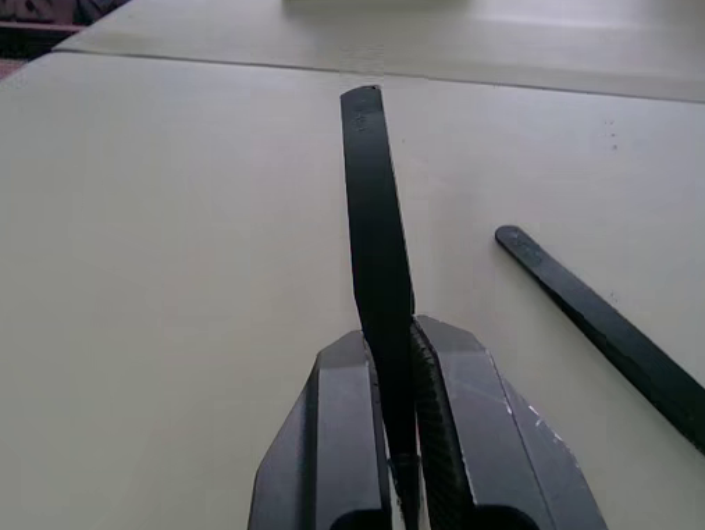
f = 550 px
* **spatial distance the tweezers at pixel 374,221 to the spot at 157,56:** 7.8 inches.
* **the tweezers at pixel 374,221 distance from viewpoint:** 4.7 inches.
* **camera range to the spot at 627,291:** 5.3 inches.
